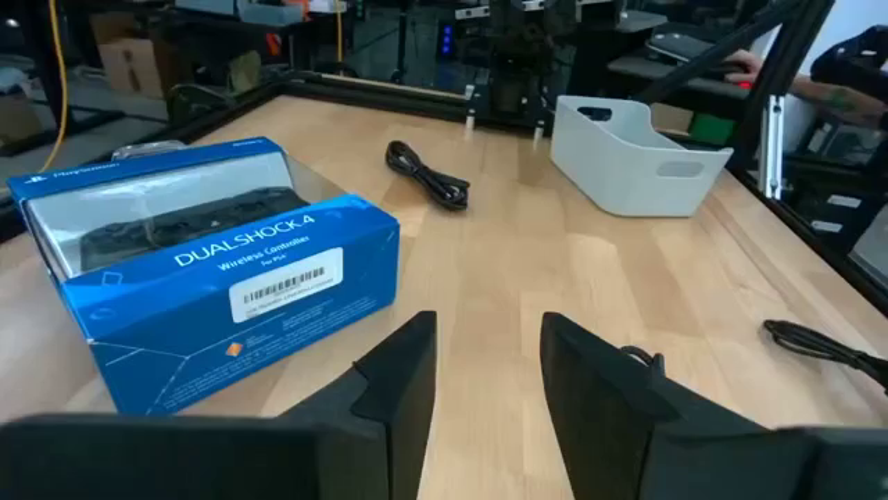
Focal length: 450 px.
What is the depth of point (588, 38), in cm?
102.6
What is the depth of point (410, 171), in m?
0.50
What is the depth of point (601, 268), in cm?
40.3
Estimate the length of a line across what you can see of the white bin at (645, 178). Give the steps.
Physical size ≈ 19.7 cm
Edges: (556, 121), (704, 198)
Size in the image = √((704 - 556)² + (198 - 121)²) = 167 px
